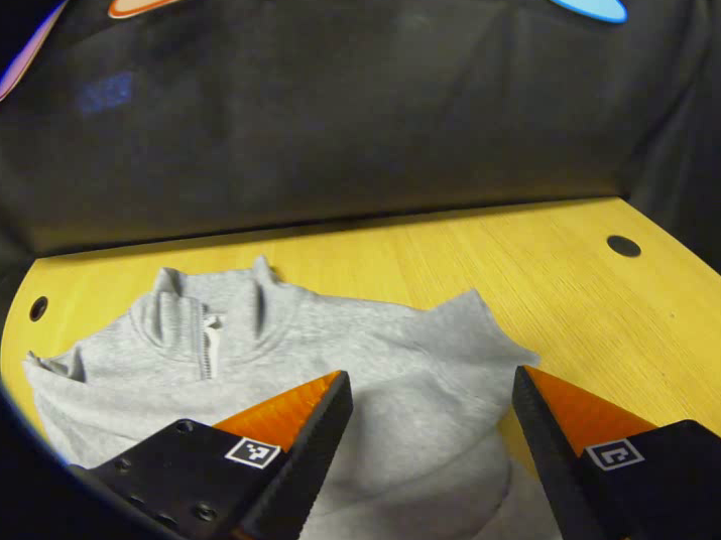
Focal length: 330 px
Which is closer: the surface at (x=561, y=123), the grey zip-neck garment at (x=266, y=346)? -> grey zip-neck garment at (x=266, y=346)
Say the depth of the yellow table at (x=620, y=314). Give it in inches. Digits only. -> 8.9
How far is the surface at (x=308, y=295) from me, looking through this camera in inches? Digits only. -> 10.7
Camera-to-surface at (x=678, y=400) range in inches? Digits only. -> 5.8
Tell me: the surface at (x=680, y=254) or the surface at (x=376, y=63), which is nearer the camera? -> surface at (x=376, y=63)
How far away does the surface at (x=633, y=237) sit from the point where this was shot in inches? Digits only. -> 12.3
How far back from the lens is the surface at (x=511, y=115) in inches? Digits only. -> 11.0
